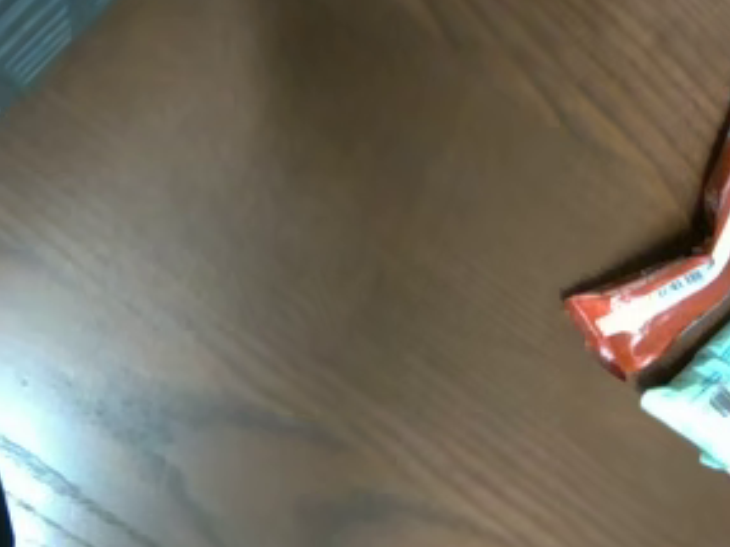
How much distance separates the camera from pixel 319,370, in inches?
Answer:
14.9in
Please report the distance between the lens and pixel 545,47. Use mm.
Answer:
392mm
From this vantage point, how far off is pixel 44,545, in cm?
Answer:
35.8cm
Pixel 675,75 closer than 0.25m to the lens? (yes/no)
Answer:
no
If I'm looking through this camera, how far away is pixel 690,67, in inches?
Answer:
16.2in
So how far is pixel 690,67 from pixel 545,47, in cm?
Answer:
8.2cm
